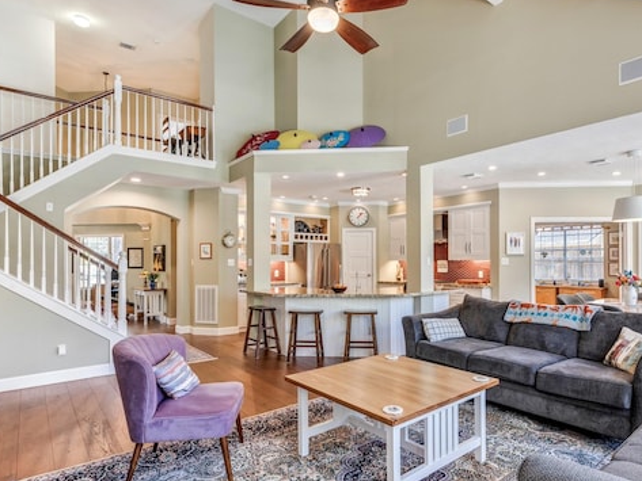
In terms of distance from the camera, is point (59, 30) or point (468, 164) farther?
point (59, 30)

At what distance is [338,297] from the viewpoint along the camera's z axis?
18.3 ft

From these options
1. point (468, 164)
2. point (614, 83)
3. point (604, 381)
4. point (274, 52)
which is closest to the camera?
point (604, 381)

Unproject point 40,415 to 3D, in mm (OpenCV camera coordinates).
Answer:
(-2455, 1544, 3716)

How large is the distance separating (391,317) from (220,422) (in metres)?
3.33

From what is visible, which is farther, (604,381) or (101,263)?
(101,263)

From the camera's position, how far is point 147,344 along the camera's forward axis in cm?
295

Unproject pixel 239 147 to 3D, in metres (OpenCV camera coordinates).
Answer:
(-1.34, -1.57, 7.02)

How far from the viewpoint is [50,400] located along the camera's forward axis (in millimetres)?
4087

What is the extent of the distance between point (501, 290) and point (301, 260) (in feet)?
13.7

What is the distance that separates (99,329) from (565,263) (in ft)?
27.4

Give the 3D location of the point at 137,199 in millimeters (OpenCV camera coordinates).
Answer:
(-3128, -692, 7294)

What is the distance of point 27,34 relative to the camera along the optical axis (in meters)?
7.00

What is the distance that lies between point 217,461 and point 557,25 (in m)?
4.92

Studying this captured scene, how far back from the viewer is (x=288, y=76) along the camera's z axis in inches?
273

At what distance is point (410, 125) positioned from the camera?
18.5 ft

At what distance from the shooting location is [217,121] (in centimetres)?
690

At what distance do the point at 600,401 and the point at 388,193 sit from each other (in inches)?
218

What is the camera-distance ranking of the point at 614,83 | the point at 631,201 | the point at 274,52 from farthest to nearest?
the point at 274,52 > the point at 631,201 > the point at 614,83

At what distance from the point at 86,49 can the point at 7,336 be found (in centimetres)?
604

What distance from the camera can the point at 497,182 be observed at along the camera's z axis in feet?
22.8

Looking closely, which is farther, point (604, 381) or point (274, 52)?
point (274, 52)

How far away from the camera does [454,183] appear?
22.9 ft
